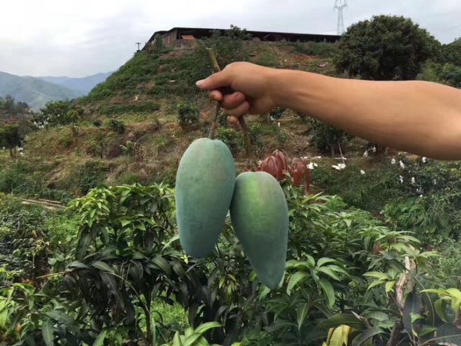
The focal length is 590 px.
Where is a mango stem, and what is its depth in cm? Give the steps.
Pixel: (241, 118)
Opposite edges: (206, 49), (253, 171)
Size in the image = √((253 − 206)² + (171 − 49)²) = 131 px
Actual size ≈ 18.3 cm
Depth = focal length × actual size / size in the image = 590 × 18.3 / 131 = 82.4 cm
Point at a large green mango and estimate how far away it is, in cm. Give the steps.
Pixel: (204, 194)
Opposite edges: (195, 256), (210, 139)
Size in the image = √((210 − 195)² + (256 − 139)²) = 118 px
Actual size ≈ 16.4 cm
Depth = focal length × actual size / size in the image = 590 × 16.4 / 118 = 82.0 cm
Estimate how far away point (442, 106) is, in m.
0.827
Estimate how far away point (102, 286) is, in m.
1.217
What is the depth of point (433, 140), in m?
0.831
